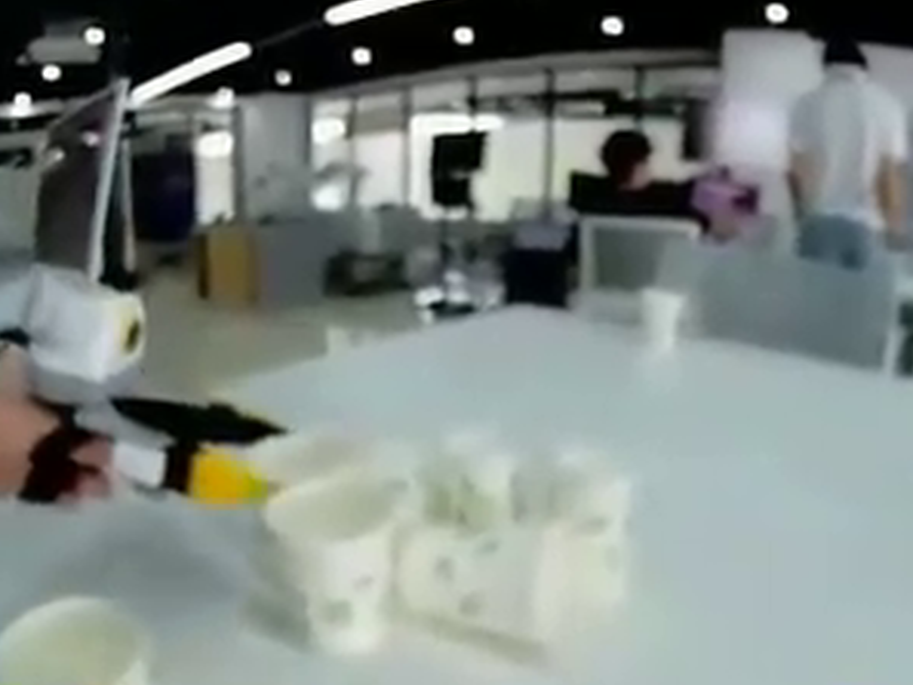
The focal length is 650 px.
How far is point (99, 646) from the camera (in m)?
0.237
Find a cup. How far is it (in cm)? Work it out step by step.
Location: (333, 526)
Edge pixels: (315, 642), (340, 474)
Size in the image = √((340 − 315)² + (642 − 474)²) = 170 px
Actual size ≈ 9.7 cm
Distance from the camera = focal length × actual size ÷ size in the image = 650 × 9.7 ÷ 170 = 37.1 cm
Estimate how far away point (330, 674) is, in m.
0.329
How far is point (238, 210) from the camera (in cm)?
546.6
